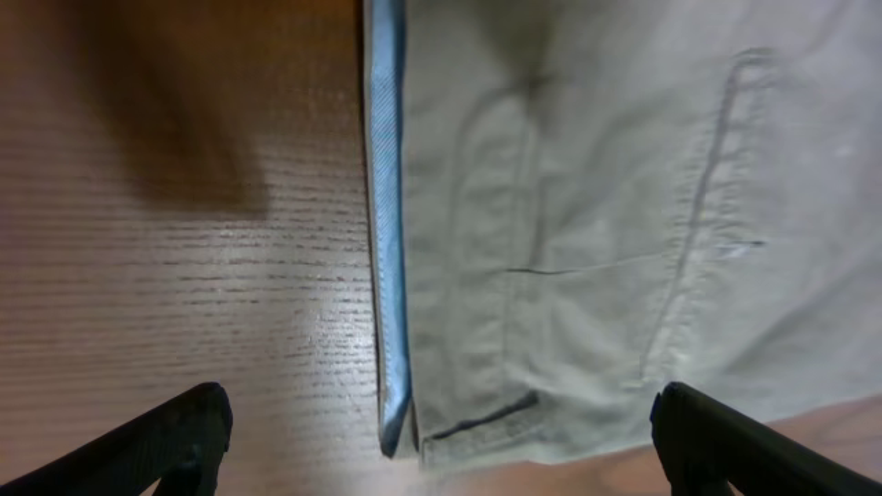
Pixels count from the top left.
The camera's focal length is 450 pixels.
jaw tips to the khaki cloth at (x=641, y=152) forward along the gripper's pointing direction = 87 mm.
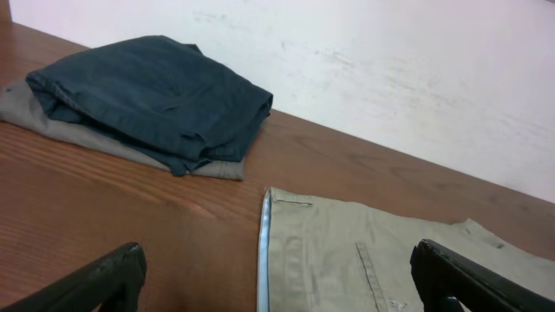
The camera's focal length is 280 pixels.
jaw tips to the khaki cloth at (x=342, y=243) forward along the gripper's pointing direction = 179 mm.
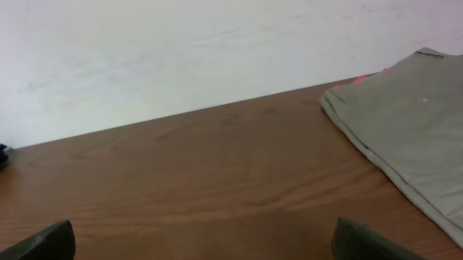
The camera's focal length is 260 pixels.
jaw tips to the khaki cloth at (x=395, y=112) forward along the gripper's pointing direction = 309 mm.
